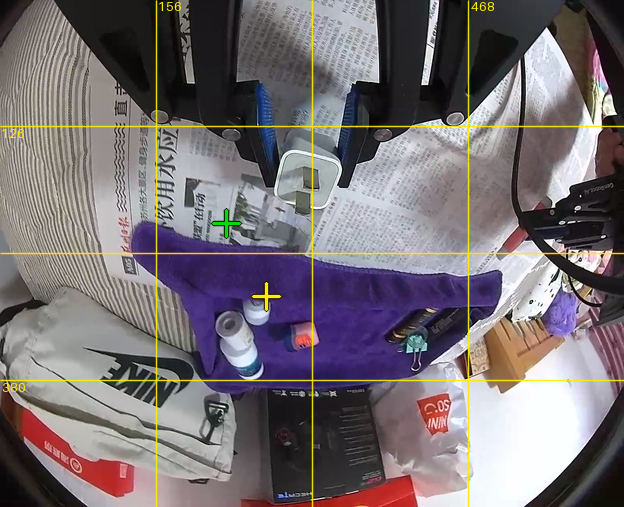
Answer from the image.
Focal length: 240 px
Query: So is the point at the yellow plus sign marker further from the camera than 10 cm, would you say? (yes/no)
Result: yes
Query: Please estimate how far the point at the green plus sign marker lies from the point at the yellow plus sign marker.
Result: 5.9 cm
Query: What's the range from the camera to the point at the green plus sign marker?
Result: 16.3 cm
